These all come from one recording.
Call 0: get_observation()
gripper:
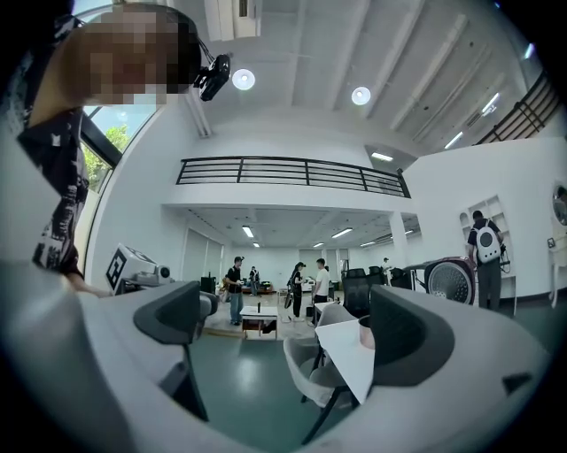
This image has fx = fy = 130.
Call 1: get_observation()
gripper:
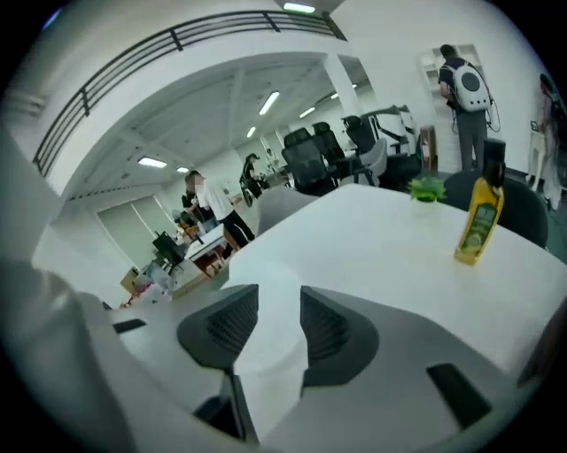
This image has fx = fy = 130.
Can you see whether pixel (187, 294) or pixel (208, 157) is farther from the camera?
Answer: pixel (208, 157)
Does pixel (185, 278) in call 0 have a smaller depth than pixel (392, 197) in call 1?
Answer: nope
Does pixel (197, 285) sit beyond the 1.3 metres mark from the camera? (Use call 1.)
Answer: yep
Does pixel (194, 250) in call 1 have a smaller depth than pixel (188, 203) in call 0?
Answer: yep
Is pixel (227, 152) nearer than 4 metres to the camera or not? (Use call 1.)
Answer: nope
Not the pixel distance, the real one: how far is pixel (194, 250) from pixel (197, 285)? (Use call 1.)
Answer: 0.93 metres
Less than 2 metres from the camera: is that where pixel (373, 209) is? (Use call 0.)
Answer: nope
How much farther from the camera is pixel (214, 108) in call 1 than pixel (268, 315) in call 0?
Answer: 0.30 metres
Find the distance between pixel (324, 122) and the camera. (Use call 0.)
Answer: 3.71 metres
